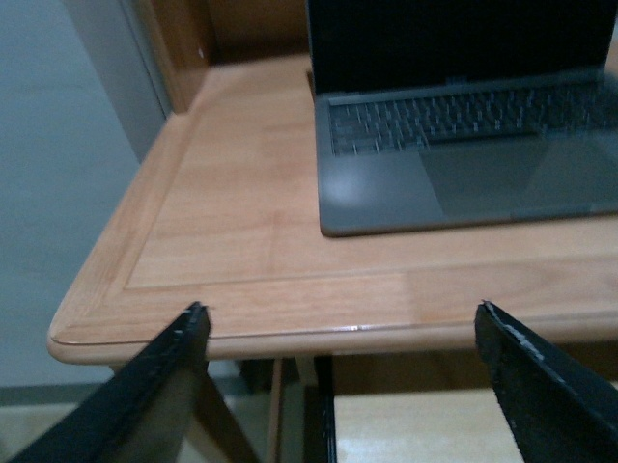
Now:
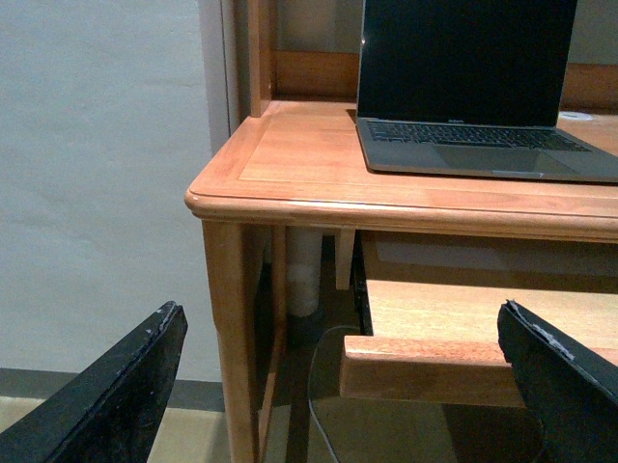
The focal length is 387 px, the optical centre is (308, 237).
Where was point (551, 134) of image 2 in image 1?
[599, 90]
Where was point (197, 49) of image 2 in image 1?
[68, 36]
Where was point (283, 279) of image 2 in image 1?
hidden
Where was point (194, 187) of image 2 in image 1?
[56, 325]
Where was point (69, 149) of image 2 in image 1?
out of view
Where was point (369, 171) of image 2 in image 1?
[323, 233]
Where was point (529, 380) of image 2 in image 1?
on the gripper
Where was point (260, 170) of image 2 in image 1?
[162, 257]
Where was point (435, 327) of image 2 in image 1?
out of view
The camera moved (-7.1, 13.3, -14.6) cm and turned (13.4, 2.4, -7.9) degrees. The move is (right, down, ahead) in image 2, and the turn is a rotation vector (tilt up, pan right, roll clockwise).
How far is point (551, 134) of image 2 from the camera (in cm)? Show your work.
Match in image 1: (599, 90)
Lens distortion: small
With the camera's turn undone = (599, 90) rotated by (-13.4, -2.4, 7.9) degrees = (572, 226)
Shift in y = 226 - 134 = 92 px
Pixels from centre = 226 - 237 = -11 px
Depth = (focal length * move down - pixels from centre * move ahead) / shift = (387 * 13.3 - (-11) * (-14.6)) / 92 = (5147.1 - 160.6) / 92 = 4986.5 / 92 = 54.2 cm
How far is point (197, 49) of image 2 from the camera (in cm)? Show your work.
Match in image 1: (68, 36)
Lens distortion: small
With the camera's turn undone = (68, 36) rotated by (-13.4, -2.4, 7.9) degrees = (91, 108)
Shift in x = 91 - 197 = -106 px
Pixels from centre = 91 - 308 = -217 px
Depth = (focal length * move right - pixels from centre * move ahead) / shift = (387 * (-7.1) - (-217) * (-14.6)) / (-106) = (-2747.7 - 3168.2) / (-106) = -5915.9 / (-106) = 55.8 cm
